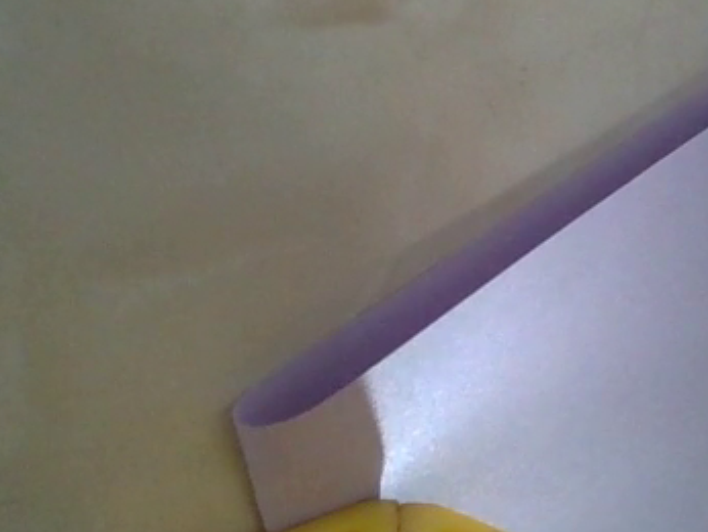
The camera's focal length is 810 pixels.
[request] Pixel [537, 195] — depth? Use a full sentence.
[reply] The distance between the lens and pixel [537, 195] is 3.6 inches.
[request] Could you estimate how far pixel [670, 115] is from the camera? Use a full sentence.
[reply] Pixel [670, 115] is at a depth of 4.0 inches.
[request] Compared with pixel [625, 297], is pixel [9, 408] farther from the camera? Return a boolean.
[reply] False
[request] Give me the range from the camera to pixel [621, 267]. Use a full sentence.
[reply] As far as I can tell, pixel [621, 267] is 4.1 inches from the camera.
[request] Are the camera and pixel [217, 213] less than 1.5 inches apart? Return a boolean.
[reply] False
